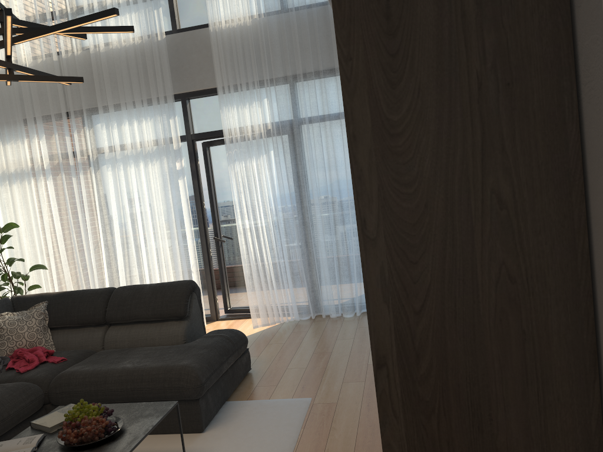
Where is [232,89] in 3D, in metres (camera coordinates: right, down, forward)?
(-0.68, -1.36, 5.20)

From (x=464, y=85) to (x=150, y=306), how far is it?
3.46m

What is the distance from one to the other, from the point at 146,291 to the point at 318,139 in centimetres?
224

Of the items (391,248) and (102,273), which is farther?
(102,273)

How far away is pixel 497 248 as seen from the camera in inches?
29.8

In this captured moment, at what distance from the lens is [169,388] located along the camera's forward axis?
3.03m

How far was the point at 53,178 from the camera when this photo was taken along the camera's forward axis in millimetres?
5679

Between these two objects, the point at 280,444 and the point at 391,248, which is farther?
the point at 280,444

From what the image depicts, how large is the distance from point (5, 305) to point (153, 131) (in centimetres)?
229

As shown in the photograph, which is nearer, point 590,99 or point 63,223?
point 590,99

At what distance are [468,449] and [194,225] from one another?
5193mm

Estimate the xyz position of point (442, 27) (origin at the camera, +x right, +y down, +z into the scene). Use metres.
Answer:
(0.20, -0.28, 0.74)

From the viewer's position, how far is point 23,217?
19.0 ft

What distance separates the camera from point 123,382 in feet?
10.1

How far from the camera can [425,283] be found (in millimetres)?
779

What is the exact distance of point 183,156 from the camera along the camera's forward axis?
5.71 meters

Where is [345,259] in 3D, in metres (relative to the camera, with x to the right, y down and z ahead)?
(0.43, 0.33, 5.16)

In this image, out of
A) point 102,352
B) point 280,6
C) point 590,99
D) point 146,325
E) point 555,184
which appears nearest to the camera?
point 590,99

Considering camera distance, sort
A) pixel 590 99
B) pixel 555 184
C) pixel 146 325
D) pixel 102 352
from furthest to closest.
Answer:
pixel 146 325
pixel 102 352
pixel 555 184
pixel 590 99

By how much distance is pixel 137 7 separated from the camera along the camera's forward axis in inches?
213

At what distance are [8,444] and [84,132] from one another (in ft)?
13.1

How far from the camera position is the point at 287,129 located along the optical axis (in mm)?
5168

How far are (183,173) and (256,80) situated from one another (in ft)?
3.99
